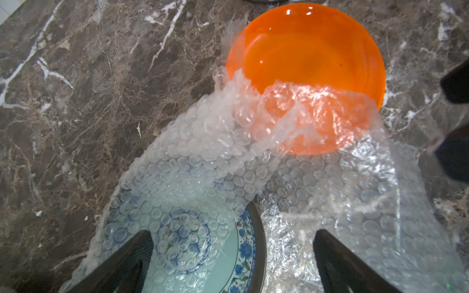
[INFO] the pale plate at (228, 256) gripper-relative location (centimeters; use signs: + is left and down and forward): +0, +7, +3
